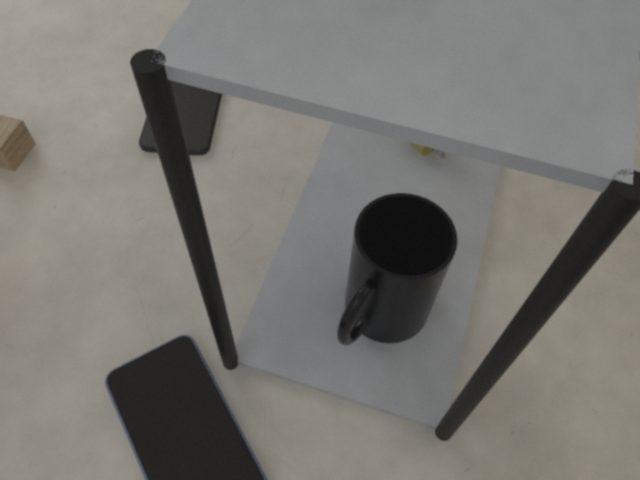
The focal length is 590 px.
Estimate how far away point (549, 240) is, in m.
0.571
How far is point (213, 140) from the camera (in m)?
0.628
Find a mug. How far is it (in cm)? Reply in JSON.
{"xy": [400, 249], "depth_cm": 50.7}
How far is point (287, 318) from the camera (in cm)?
51.2
